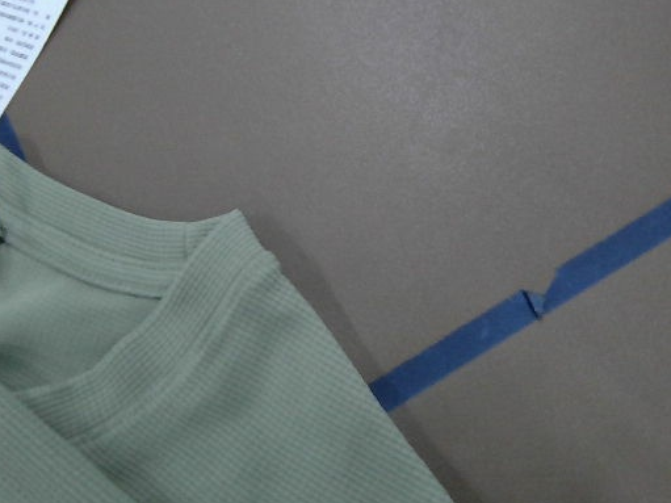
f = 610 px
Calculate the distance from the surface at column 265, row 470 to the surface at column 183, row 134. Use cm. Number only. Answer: 12
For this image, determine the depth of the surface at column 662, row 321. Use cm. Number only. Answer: 17
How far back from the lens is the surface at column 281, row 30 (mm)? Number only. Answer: 226
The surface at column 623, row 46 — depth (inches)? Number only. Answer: 8
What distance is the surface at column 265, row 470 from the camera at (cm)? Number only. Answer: 18
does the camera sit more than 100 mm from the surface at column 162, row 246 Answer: yes
